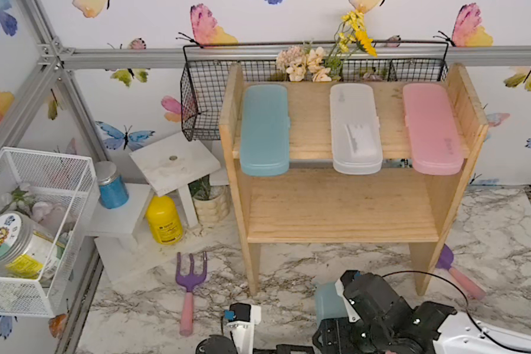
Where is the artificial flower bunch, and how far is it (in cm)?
(307, 62), 82.5 cm
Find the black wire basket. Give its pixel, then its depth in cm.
(202, 81), 97.8 cm
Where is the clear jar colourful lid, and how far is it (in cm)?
(8, 236), 64.2 cm
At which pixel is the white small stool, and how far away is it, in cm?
(172, 162), 97.0 cm
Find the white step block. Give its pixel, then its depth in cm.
(125, 253), 108.0 cm
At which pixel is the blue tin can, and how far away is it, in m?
(113, 191), 0.951 m
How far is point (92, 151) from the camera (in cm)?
112.5
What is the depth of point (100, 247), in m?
1.093
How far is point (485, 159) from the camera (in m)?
1.175
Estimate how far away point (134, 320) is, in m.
0.983
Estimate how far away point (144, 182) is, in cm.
95.4
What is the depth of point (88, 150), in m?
1.120
